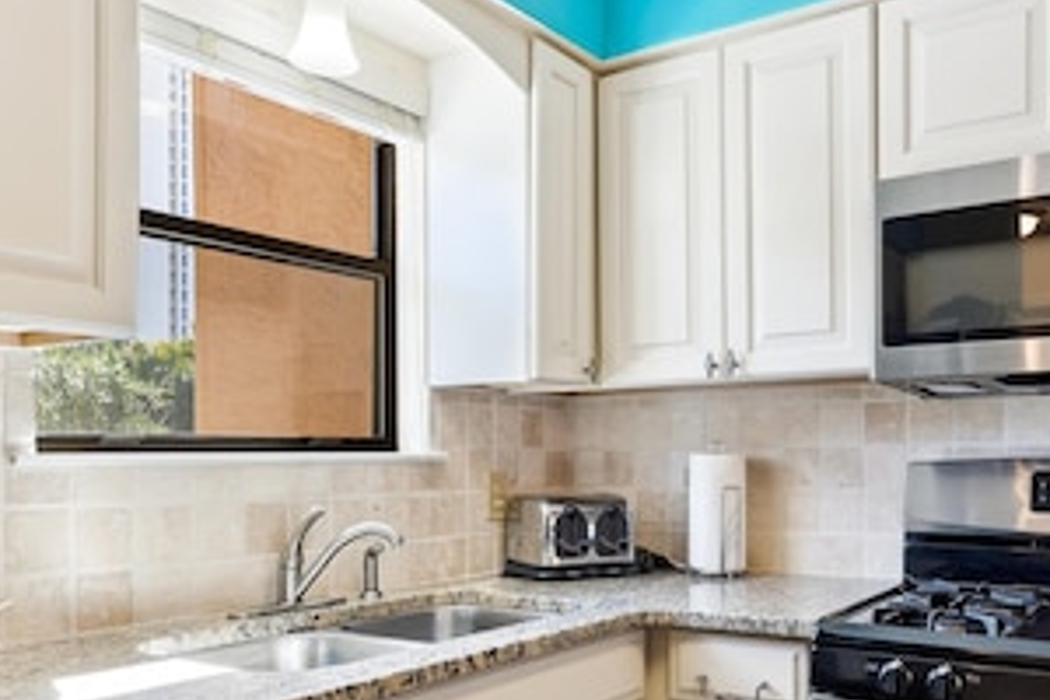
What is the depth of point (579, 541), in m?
2.529
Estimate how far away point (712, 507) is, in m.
2.457
